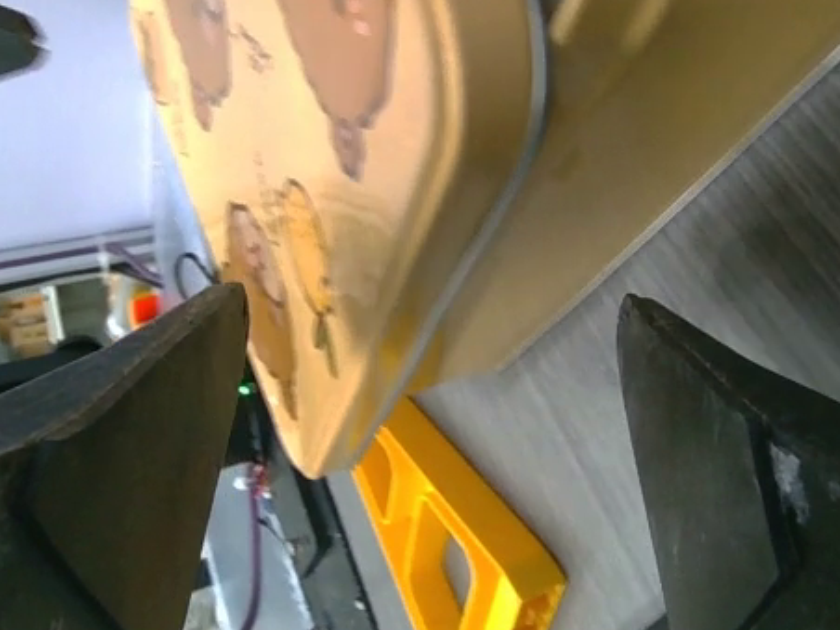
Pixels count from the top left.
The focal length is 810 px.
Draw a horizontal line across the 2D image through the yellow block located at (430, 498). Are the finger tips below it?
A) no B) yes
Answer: A
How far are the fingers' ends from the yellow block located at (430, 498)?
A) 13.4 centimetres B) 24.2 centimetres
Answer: A
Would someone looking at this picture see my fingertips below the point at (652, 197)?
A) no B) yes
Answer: B
